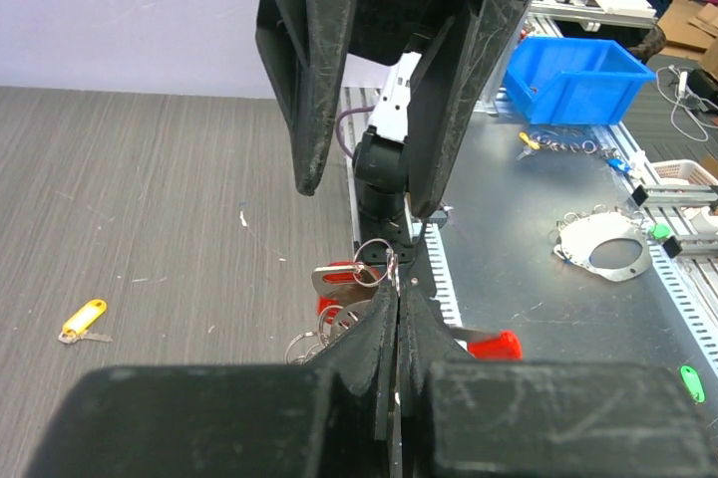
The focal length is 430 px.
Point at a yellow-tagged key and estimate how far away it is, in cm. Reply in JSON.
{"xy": [81, 321], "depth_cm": 47.9}
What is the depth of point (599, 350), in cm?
56.4
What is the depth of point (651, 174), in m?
0.803
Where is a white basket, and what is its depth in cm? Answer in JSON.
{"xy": [686, 169], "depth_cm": 165.0}
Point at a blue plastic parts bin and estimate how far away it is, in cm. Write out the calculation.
Pixel: (574, 80)
Opposite edges: (504, 80), (653, 80)
Apparent size = 653 - 504 = 149 px
Real size ≈ 27.3 cm
Distance from the camera = focal length * real size / apparent size = 430 * 27.3 / 149 = 78.8 cm
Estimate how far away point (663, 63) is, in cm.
293.6
